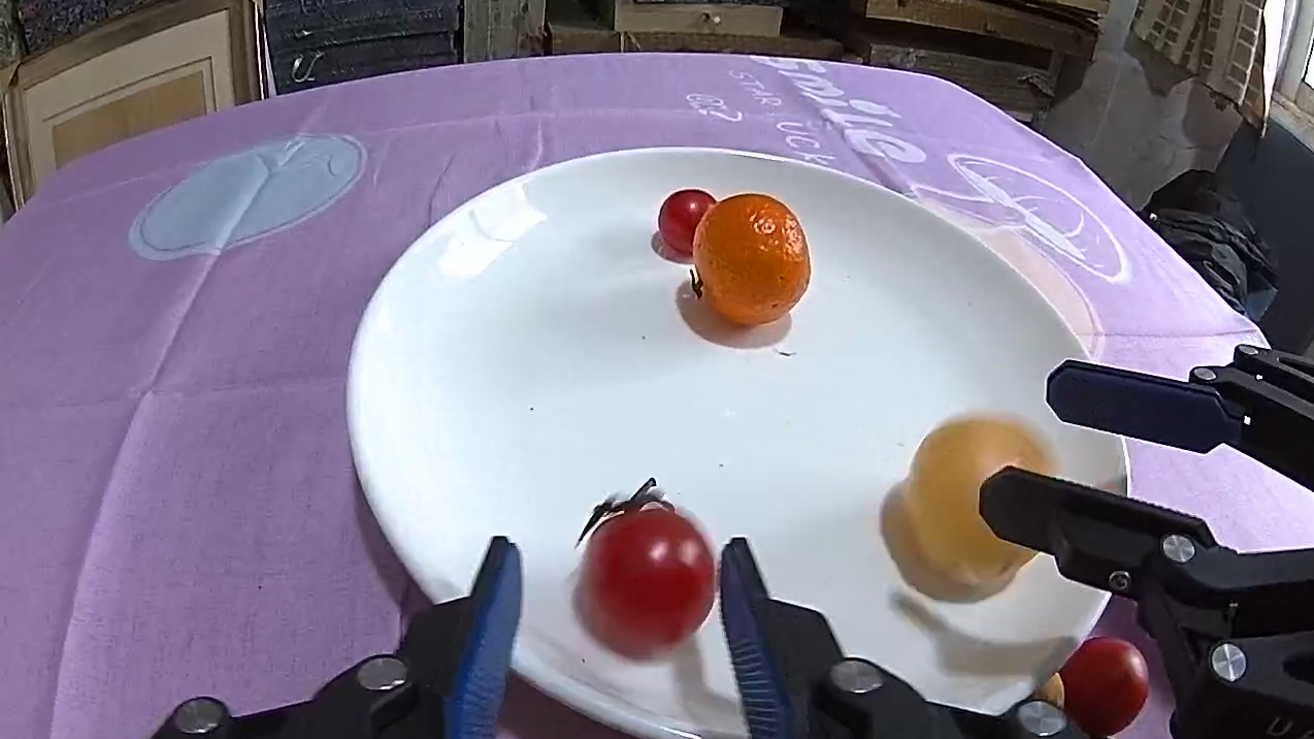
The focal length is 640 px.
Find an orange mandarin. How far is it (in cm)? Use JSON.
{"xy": [750, 256], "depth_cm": 21.1}
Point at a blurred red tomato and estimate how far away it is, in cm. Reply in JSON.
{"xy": [649, 580], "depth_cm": 13.6}
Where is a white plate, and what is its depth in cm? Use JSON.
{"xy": [516, 352], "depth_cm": 22.0}
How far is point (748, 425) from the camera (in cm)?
20.4
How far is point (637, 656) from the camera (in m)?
0.142
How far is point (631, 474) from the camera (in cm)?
18.9
